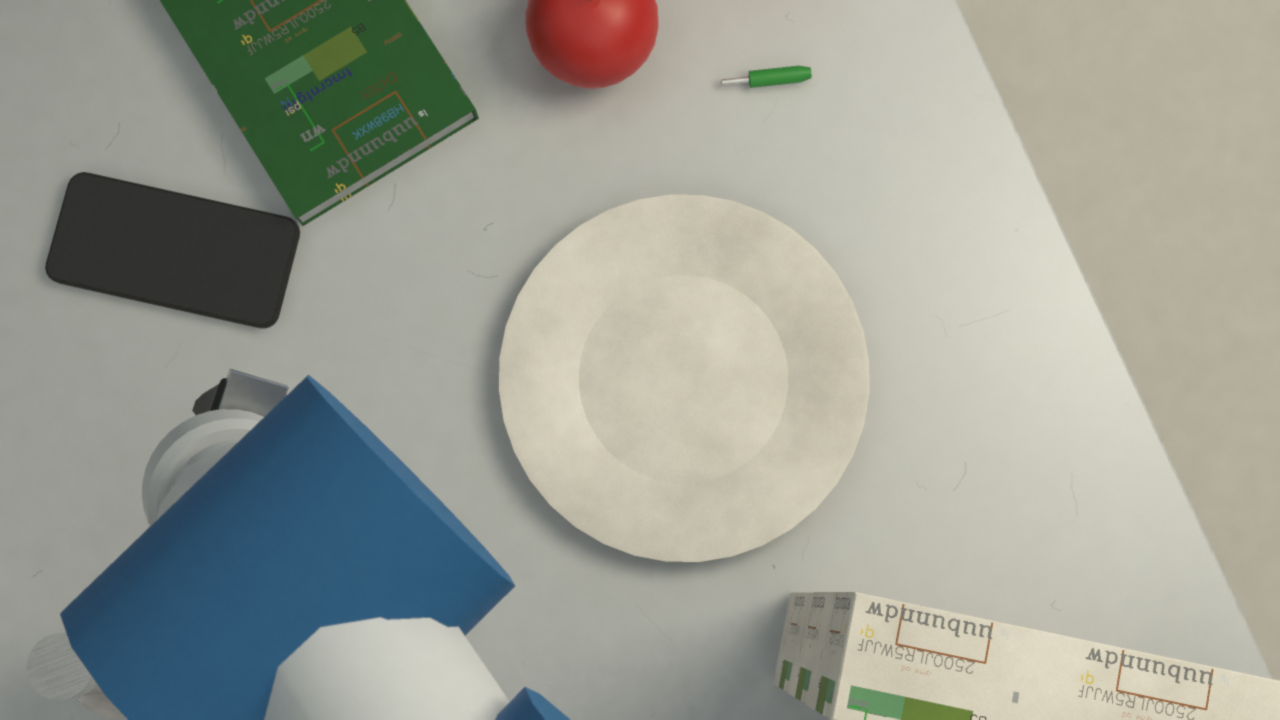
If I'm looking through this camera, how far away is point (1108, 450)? About 1000 mm.
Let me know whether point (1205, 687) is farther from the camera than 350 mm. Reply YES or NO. YES.
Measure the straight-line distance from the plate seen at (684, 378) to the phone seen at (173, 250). About 320 mm.
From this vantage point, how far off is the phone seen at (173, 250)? About 1006 mm.
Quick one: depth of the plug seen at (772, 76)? About 1021 mm.
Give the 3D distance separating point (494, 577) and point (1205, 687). About 356 mm.
